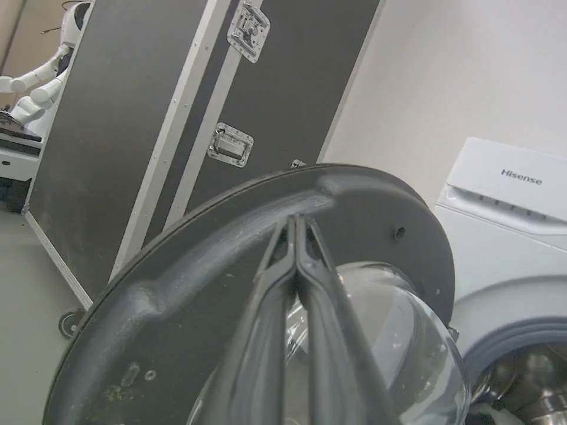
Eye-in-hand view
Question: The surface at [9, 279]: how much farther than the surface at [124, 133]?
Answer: That's about 13.0 inches.

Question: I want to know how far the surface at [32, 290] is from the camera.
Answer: About 43.0 inches from the camera.

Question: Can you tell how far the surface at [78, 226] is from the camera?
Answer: Its depth is about 35.9 inches.

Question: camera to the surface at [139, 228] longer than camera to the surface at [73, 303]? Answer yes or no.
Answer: No

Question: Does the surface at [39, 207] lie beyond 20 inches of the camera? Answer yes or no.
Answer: Yes

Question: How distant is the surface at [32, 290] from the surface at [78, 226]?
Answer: 17.1 inches

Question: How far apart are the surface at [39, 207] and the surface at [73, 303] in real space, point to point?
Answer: ~15.6 inches

